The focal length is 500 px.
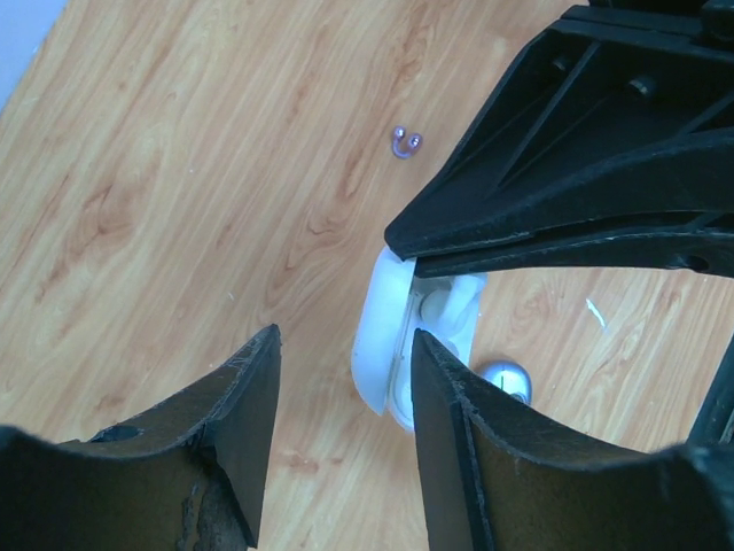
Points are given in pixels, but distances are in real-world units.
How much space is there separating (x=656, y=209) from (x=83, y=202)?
1.594 feet

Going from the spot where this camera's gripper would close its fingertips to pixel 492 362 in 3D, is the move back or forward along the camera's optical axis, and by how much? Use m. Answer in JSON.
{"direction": "forward", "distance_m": 0.284}

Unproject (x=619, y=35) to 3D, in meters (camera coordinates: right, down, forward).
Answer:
(0.061, -0.059, 0.122)

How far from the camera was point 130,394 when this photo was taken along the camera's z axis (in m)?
0.44

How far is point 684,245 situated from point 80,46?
55.5cm

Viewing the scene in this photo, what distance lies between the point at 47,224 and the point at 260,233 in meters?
0.21

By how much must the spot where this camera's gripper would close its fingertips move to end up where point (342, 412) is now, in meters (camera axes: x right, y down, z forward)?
(-0.015, 0.102, 0.285)

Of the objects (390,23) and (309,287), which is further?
(390,23)

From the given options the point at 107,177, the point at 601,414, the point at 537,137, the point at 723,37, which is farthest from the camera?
the point at 107,177

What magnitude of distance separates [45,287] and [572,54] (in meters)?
0.48

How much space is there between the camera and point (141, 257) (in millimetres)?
454

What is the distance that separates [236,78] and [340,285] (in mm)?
224

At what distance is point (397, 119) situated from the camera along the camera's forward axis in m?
0.47

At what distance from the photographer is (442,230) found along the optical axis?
0.479 feet

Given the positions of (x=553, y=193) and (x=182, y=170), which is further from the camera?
(x=182, y=170)

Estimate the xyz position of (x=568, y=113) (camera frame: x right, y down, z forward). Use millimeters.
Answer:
(54, -43, 134)

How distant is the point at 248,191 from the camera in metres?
0.46

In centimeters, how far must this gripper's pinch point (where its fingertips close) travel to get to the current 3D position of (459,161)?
6.5

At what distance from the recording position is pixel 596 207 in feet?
0.39

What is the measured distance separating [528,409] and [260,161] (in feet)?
1.36

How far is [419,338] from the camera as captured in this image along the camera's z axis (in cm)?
13.5

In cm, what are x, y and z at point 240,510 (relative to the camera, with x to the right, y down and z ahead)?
(-2.3, 4.2, 8.8)

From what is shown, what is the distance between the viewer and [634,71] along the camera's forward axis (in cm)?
12.2

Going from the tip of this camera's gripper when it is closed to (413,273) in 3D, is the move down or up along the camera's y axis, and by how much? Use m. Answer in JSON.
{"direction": "up", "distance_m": 0.019}

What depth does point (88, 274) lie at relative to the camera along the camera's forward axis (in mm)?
452

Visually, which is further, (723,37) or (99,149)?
(99,149)

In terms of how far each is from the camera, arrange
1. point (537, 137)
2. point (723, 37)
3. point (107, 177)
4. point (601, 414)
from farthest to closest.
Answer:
point (107, 177), point (601, 414), point (537, 137), point (723, 37)
